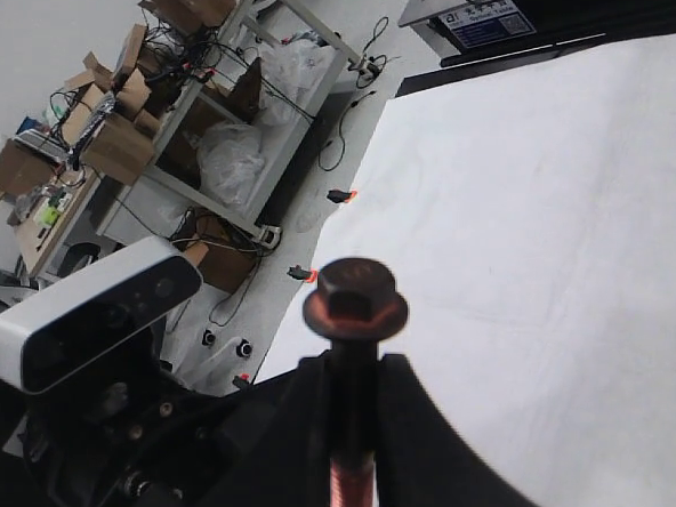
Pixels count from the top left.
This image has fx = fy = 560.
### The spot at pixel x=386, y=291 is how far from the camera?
0.10 m

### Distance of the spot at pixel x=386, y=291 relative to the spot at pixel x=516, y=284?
0.39 m

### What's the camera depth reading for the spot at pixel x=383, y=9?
2.18 m

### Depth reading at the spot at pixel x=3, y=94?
2.94 m

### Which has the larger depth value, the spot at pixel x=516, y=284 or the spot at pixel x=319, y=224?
the spot at pixel x=319, y=224

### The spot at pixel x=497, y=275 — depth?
0.49 m

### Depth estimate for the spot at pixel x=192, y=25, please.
1.91 m

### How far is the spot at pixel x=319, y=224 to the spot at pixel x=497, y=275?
1.39 m

